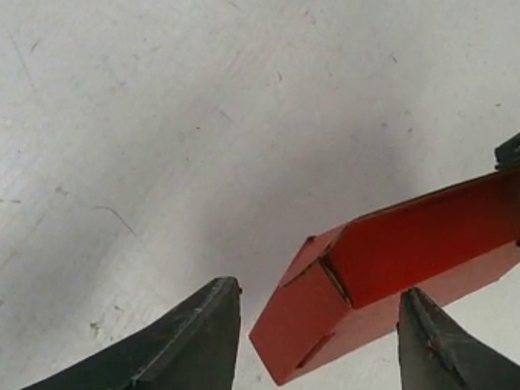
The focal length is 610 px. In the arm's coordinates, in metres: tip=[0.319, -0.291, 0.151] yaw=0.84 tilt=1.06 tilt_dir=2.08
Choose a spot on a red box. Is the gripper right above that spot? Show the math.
Red box: pixel (444, 243)
Where the gripper would land: (173, 288)
Error right in the picture ≈ 0.063 m
Error up in the picture ≈ 0.017 m
Picture right, in the arm's axes = (cos(yaw), sin(yaw)) = (cos(0.84), sin(0.84)) = (0.667, 0.745)
Picture up, in the arm's axes = (-sin(yaw), cos(yaw)) = (-0.745, 0.667)
Move = error right × picture right + error up × picture up = 0.063 × (0.667, 0.745) + 0.017 × (-0.745, 0.667) = (0.029, 0.058) m
Goal = tip + move = (0.319, -0.291) + (0.029, 0.058) = (0.348, -0.233) m
Length of the move = √(0.029² + 0.058²) = 0.065 m
Lined up (within 0.02 m)? 0.065 ≥ 0.02, so no
